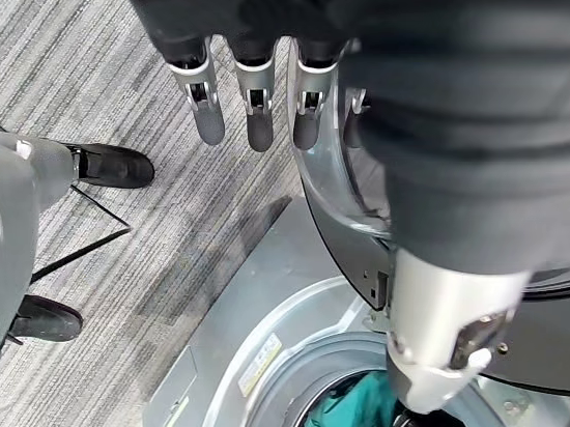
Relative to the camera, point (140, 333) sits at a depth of 59.6 centimeters.
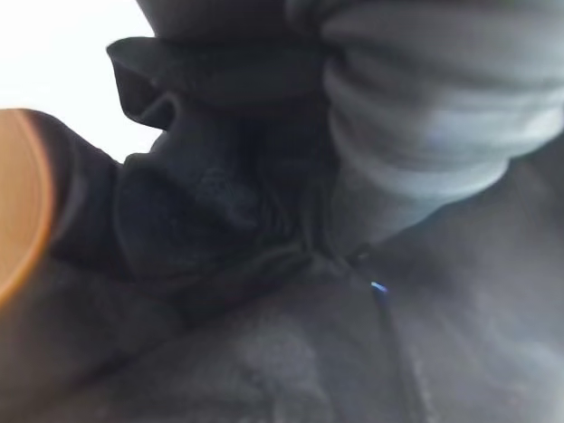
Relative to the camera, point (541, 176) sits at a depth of 8.8 centimeters.
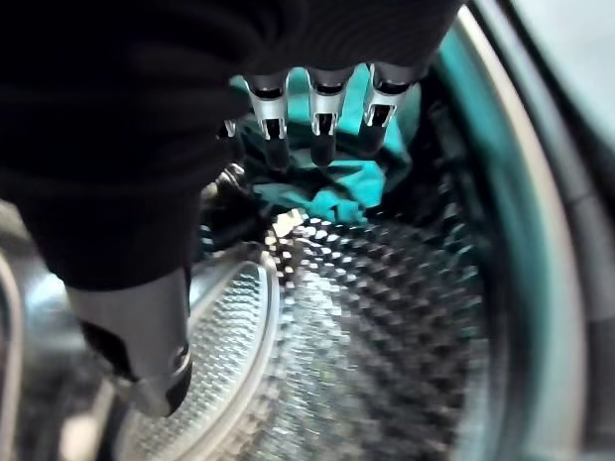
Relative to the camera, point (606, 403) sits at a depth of 11.0 centimeters.
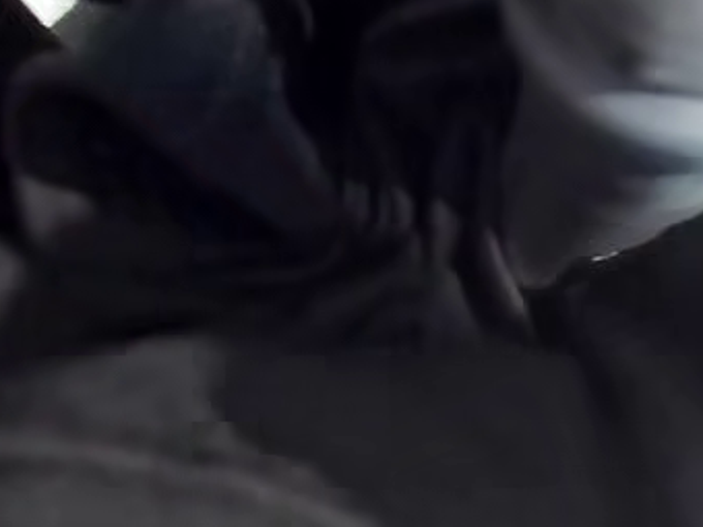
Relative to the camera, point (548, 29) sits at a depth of 6.1 centimeters.
